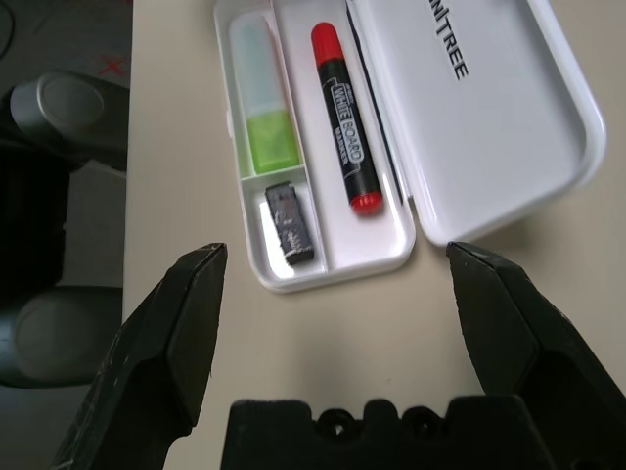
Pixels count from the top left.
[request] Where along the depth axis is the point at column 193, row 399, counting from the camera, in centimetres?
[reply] 8.6cm
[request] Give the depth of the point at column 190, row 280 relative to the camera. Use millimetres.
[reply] 92mm
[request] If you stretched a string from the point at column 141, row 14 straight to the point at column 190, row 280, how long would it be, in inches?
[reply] 10.1in
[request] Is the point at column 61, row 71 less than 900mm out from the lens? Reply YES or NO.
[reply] YES
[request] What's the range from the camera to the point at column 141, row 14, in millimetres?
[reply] 269mm
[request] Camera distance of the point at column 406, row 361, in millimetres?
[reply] 191mm
